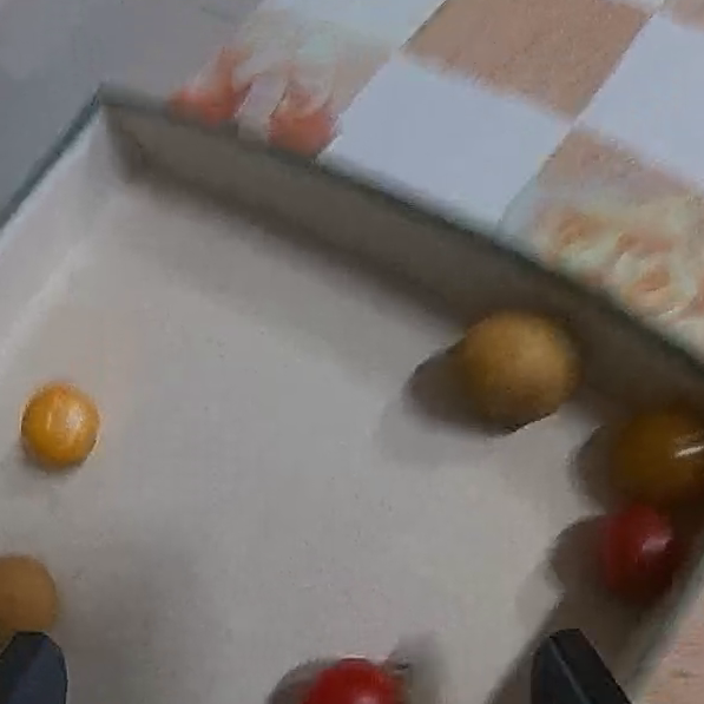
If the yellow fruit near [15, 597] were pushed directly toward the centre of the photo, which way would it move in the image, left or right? Right
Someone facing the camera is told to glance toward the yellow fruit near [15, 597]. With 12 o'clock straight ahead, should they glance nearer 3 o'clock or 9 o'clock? 3 o'clock
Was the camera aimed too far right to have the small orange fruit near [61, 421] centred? Yes
